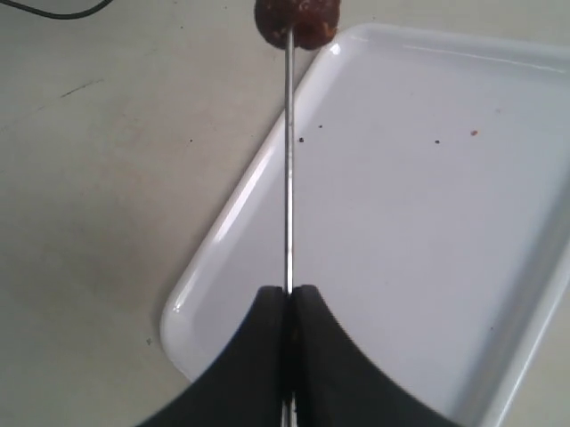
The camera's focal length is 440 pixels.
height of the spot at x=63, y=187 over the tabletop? 0mm
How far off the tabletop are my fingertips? 124mm
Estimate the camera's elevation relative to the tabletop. 234mm
